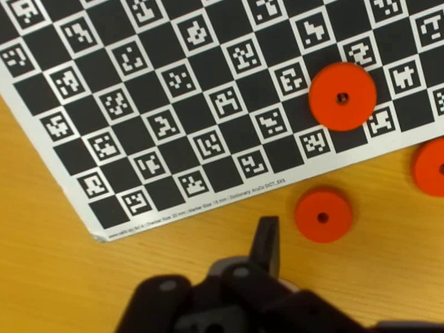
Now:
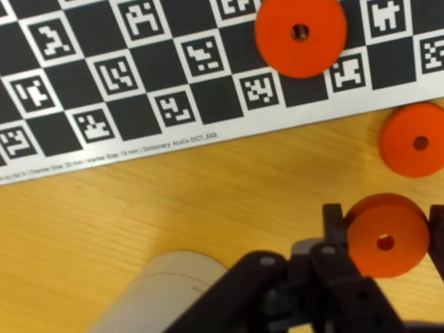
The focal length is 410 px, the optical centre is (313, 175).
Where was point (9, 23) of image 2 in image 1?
[134, 117]
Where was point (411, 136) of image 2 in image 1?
[437, 164]
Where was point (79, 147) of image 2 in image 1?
[183, 201]
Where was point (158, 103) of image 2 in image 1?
[240, 161]
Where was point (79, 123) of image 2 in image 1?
[182, 183]
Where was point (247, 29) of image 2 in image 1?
[302, 100]
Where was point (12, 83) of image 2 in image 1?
[135, 159]
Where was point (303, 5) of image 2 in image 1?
[342, 79]
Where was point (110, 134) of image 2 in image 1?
[205, 189]
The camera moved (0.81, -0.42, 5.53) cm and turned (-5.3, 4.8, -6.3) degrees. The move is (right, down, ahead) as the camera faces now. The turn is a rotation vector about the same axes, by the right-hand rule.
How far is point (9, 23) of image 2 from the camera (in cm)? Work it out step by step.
Same point in image 1: (134, 117)
Lens distortion: small
Corrected for the turn = (134, 117) rotated by (5.3, -4.8, 6.3) degrees = (98, 52)
Parallax in x = 98 - 9 = 89 px
Pixels from centre = 98 - 313 = -215 px
Depth = (focal length * move right - pixels from centre * move ahead) / parallax = (410 * 0.81 - (-215) * 5.53) / 89 = (332.1 - (-1188.95)) / 89 = 1521.05 / 89 = 17.1 cm
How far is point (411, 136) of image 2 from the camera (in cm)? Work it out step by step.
Same point in image 1: (437, 164)
Lens distortion: small
Corrected for the turn = (437, 164) rotated by (5.3, -4.8, 6.3) degrees = (403, 138)
Parallax in x = 403 - 411 = -8 px, too small to triangulate
Depth by eye ~ 19.3 cm
